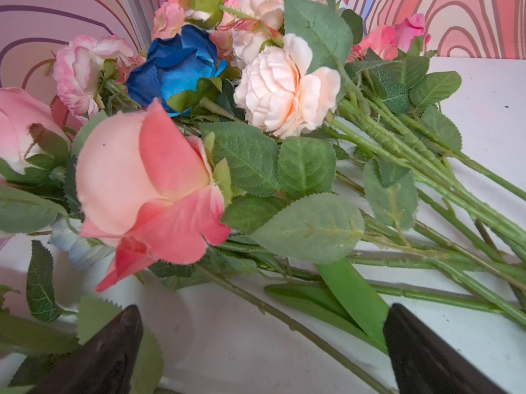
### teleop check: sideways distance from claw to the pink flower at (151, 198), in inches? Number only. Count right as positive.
-1.9

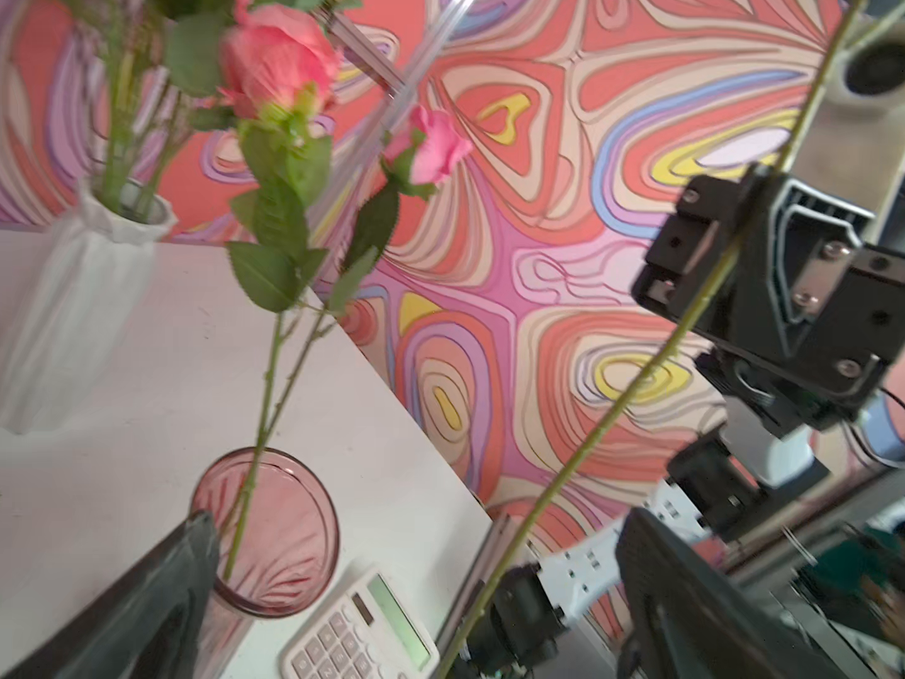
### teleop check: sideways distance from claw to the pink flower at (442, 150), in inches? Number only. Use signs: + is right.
0.8

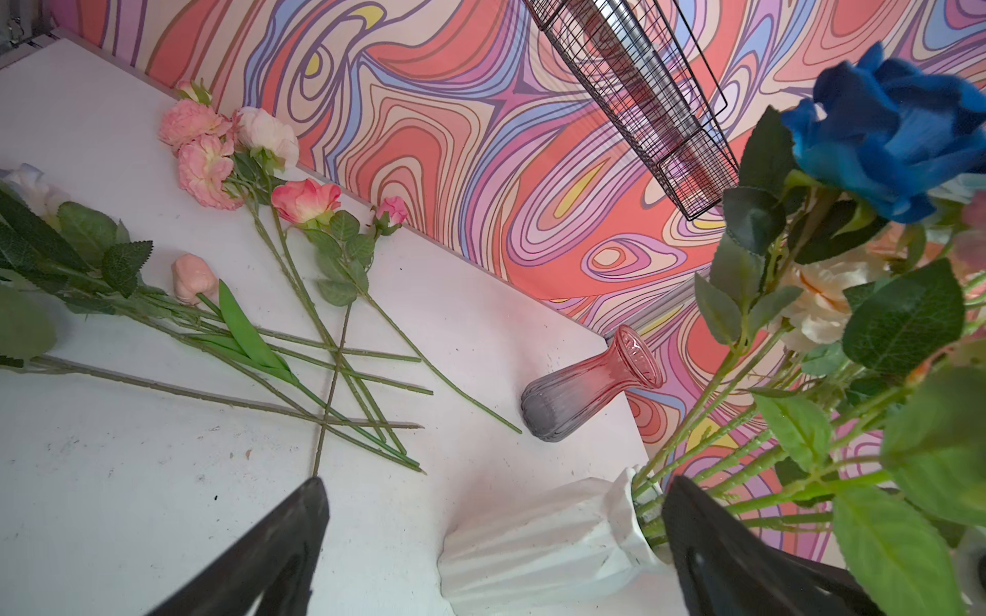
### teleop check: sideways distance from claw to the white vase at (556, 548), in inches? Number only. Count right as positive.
2.0

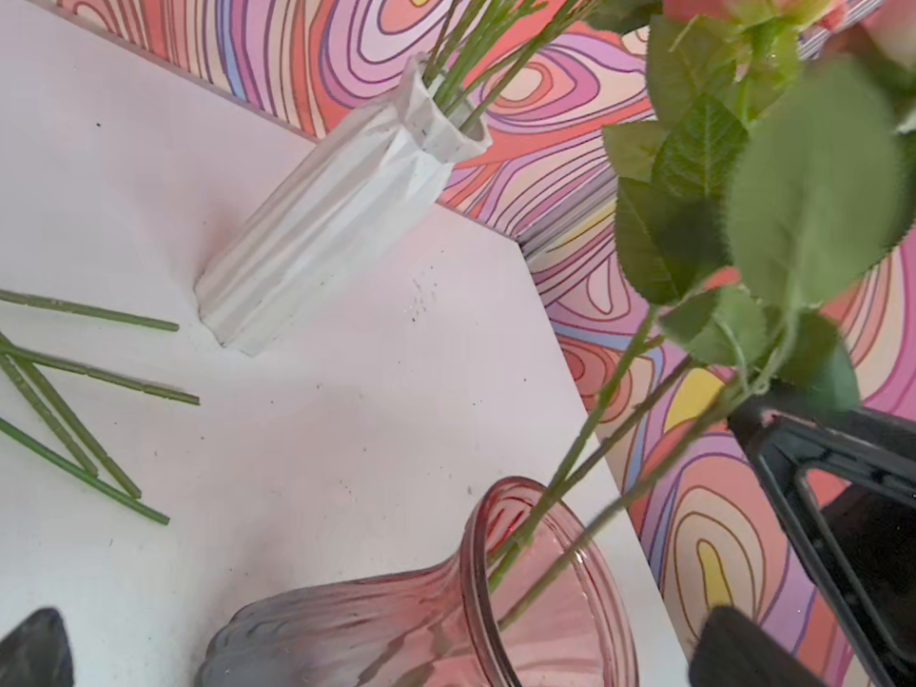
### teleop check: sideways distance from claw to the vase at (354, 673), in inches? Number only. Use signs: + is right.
-0.4

